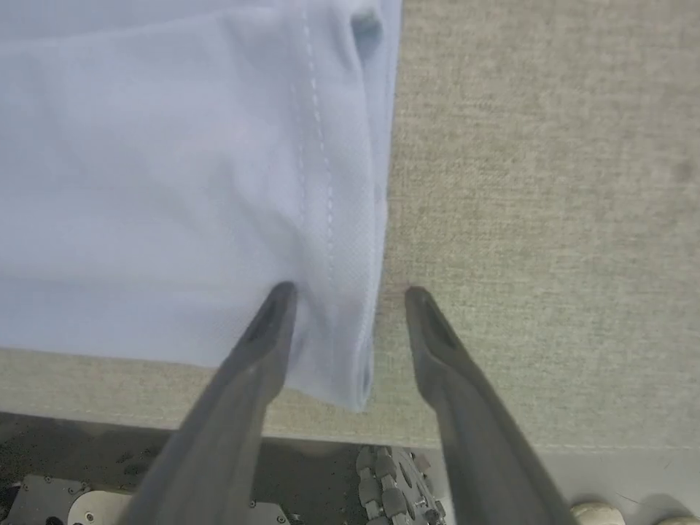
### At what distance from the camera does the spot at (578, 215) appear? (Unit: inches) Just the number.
3.7

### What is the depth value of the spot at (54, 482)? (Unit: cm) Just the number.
37.3

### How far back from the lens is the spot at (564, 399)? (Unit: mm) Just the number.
107

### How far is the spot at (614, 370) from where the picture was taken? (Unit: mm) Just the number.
104

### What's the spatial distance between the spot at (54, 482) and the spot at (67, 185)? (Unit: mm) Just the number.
453

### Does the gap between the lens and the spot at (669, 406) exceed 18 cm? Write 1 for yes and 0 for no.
0

